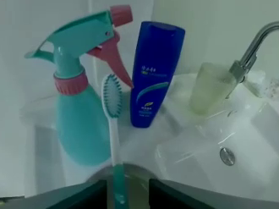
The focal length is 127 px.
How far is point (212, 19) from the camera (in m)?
0.31
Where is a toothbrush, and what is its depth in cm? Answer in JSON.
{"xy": [114, 148], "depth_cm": 10.5}
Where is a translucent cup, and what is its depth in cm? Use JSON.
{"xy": [211, 89], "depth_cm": 21.0}
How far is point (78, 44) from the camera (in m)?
0.08
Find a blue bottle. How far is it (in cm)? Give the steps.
Position in the image: (152, 76)
Edges: (132, 71), (171, 79)
Size in the image = √((171 - 132)² + (79 - 71)²) = 40 px
Actual size ≈ 5.2 cm
Depth = focal length × actual size / size in the image = 127 × 5.2 / 40 = 16.5 cm
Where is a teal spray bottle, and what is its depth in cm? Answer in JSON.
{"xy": [78, 110], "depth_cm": 12.4}
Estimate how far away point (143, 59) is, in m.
0.14
